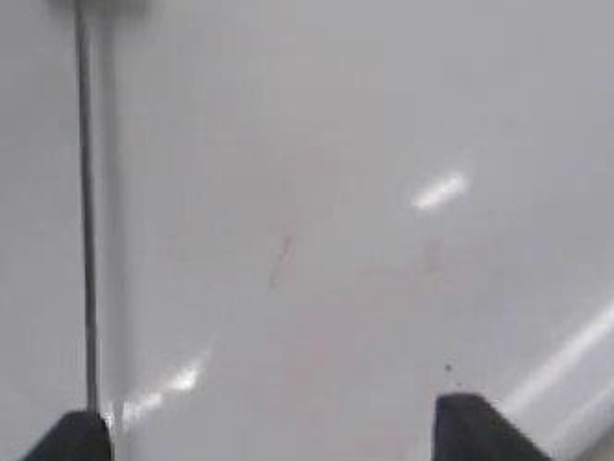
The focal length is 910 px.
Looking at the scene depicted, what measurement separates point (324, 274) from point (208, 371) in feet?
0.108

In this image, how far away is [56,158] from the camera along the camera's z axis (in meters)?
0.191

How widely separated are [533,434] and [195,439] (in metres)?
0.072

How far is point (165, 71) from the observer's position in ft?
0.620

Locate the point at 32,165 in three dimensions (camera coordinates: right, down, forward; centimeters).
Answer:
(-5.8, -1.4, 19.1)

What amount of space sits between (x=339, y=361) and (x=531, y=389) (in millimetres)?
41

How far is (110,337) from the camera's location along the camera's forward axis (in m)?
0.196

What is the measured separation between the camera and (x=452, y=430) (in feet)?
0.353

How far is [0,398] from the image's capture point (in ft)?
0.645

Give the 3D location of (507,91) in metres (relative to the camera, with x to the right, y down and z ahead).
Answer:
(0.041, -0.029, 0.191)

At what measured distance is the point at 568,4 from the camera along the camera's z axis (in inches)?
7.44

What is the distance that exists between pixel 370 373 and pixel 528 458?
9.8 cm

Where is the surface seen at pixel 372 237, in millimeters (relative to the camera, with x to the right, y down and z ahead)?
(14, 2, 193)

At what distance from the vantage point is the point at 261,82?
0.622ft

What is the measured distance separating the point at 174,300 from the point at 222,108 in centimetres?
4.2

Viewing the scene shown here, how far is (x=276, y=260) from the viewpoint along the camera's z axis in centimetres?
19.4

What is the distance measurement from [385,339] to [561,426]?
0.040 meters

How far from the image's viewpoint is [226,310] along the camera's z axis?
0.195 meters
